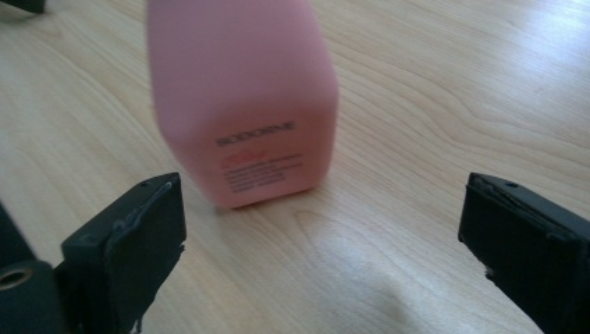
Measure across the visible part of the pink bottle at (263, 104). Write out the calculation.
Real size ≈ 6.5 cm
Edges: (153, 104), (337, 104)
Size in the image = 337 − 153 = 184 px
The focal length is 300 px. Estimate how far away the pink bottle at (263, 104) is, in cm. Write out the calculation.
Depth = focal length × real size / size in the image = 300 × 6.5 / 184 = 10.6 cm
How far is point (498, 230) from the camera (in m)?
0.076
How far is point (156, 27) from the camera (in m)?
0.097
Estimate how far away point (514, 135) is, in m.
0.177
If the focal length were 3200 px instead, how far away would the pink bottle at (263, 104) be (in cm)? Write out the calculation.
Depth = focal length × real size / size in the image = 3200 × 6.5 / 184 = 113.0 cm
